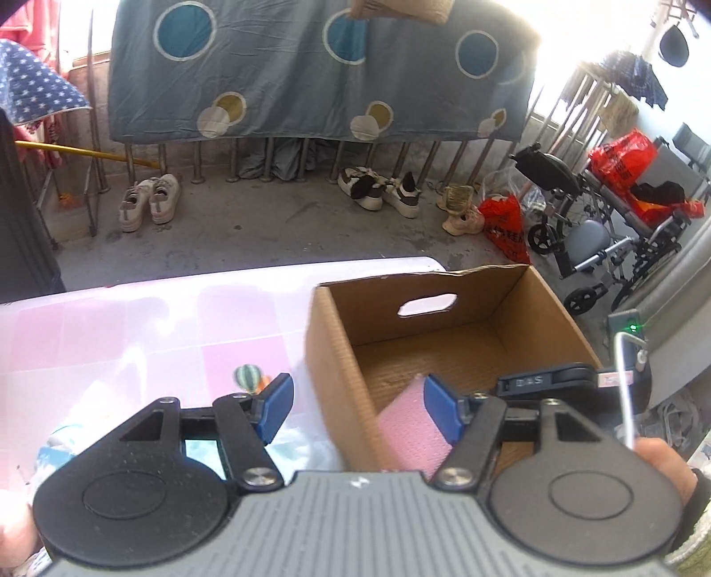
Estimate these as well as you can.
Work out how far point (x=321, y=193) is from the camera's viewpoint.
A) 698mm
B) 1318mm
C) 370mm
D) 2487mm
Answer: B) 1318mm
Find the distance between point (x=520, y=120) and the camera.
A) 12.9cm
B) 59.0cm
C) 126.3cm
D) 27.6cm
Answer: C) 126.3cm
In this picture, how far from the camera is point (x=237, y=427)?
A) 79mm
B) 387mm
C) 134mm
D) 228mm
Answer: A) 79mm
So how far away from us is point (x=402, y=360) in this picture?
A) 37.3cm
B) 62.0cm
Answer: A) 37.3cm
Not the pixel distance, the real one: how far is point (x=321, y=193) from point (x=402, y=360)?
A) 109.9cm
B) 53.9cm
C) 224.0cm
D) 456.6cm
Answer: A) 109.9cm
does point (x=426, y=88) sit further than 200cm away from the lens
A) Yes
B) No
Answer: B) No
